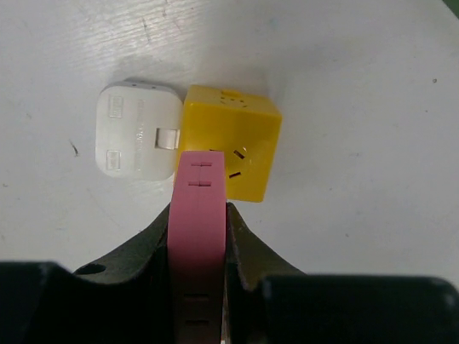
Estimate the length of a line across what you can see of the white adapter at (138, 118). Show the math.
True size ~ 6.6 cm
Endpoints: (132, 178), (142, 83)
Apparent size = sqrt((142 - 132)**2 + (178 - 83)**2) = 96 px
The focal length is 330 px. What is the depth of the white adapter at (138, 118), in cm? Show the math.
Depth = focal length * true size / apparent size = 330 * 6.6 / 96 = 22.7 cm
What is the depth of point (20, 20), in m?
0.223
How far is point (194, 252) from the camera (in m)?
0.094
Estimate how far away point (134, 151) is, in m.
0.228
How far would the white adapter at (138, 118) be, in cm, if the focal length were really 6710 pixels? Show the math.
Depth = focal length * true size / apparent size = 6710 * 6.6 / 96 = 461.3 cm
